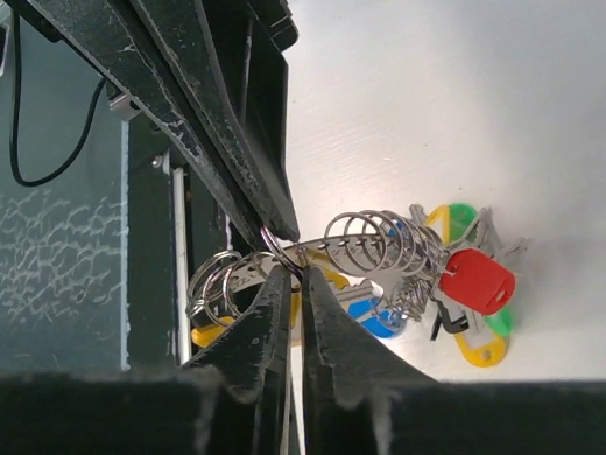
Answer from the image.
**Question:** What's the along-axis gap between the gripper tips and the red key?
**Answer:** 2.5 centimetres

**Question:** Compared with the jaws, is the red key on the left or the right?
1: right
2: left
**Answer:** 1: right

